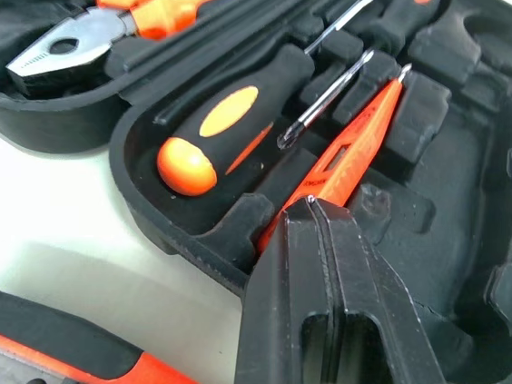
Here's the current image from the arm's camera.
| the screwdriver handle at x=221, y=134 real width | 20mm |
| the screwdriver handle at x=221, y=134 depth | 107mm |
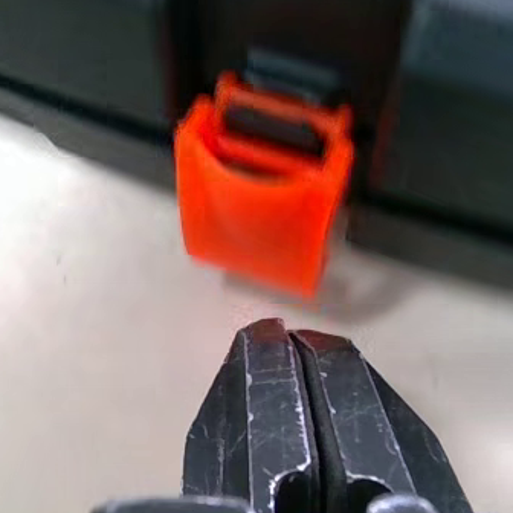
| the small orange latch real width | 24mm |
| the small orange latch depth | 81mm |
